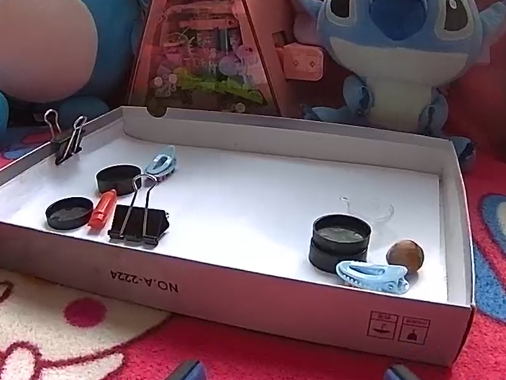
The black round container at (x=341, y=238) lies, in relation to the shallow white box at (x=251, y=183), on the right side of it in the image.
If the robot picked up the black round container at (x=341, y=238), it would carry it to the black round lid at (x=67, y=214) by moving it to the left in the frame.
